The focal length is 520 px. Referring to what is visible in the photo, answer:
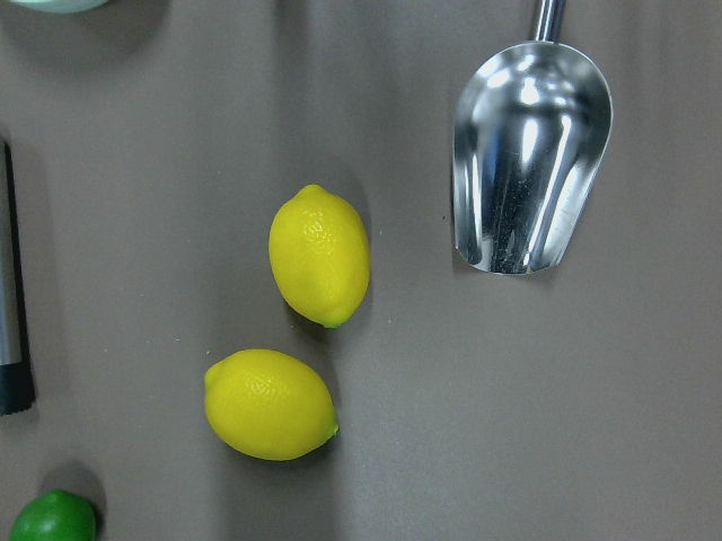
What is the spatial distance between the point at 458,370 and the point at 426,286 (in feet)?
0.21

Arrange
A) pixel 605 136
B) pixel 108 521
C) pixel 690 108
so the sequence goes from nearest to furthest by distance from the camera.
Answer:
pixel 605 136
pixel 690 108
pixel 108 521

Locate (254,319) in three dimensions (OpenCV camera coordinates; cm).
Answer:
(-7.9, 3.7, 38.1)

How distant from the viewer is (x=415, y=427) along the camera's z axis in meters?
0.38

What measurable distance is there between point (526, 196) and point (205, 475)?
0.30 metres

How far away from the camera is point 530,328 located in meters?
0.37

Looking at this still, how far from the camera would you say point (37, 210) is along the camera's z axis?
0.39 meters

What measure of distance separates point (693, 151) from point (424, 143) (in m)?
0.18

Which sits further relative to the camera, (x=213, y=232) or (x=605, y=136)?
(x=213, y=232)

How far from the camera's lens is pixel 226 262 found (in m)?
0.38

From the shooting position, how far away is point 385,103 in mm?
373

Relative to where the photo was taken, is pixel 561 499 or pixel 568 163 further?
pixel 561 499

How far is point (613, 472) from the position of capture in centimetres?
36.6

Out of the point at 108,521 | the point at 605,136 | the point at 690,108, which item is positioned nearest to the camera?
the point at 605,136

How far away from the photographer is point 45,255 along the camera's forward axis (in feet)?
1.28

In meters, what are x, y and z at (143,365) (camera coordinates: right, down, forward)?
(-0.162, 0.072, 0.386)

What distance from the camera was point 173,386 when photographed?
385mm

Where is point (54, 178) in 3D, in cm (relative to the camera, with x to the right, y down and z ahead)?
(-23.0, -6.8, 38.9)

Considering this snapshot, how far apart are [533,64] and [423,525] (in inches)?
12.69

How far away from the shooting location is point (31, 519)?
13.86 inches

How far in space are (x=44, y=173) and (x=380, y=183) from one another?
0.826ft

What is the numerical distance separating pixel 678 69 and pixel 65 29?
0.44m

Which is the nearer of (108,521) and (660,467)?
(660,467)
